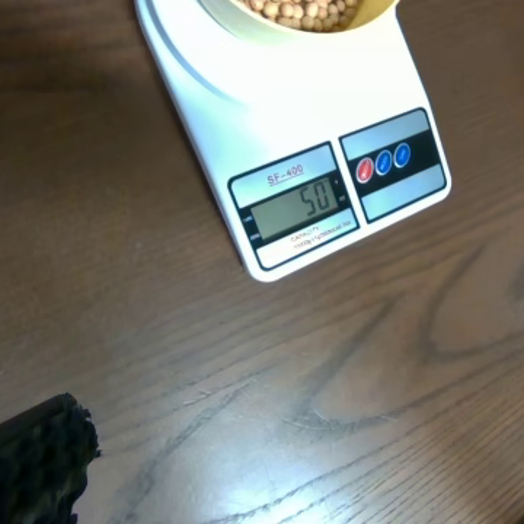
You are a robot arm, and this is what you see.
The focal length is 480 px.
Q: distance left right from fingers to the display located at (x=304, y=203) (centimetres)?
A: Left by 0.7 centimetres
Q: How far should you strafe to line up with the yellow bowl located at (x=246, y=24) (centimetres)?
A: Left by 3.1 centimetres
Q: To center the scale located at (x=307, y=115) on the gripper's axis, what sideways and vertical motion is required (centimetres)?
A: Left by 0.5 centimetres, then up by 2.8 centimetres
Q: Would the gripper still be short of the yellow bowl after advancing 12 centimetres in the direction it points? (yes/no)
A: Yes
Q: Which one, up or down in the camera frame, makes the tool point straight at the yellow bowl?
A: Up
